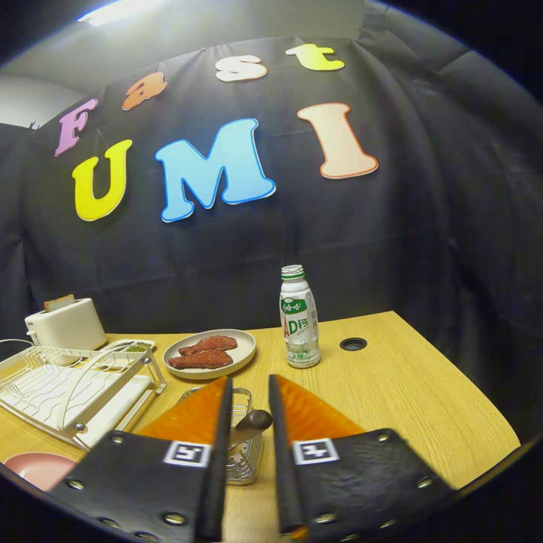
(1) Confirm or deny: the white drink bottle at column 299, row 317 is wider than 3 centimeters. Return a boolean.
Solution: true
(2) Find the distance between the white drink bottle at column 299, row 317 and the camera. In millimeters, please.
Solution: ~386 millimeters
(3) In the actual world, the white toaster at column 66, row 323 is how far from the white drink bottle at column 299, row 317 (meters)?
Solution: ~0.591 meters
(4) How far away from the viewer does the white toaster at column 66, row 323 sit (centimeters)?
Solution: ~51.7 centimeters
